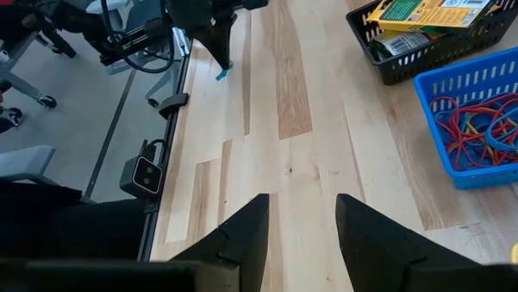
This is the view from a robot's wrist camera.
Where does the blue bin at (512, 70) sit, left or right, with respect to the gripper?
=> right
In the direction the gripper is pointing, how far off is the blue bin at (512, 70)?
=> 6.8 in
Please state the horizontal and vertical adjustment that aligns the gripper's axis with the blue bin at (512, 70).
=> right by 8.1 in, then up by 1.6 in
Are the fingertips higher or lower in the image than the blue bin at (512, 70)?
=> lower
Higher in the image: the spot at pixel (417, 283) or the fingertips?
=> the fingertips
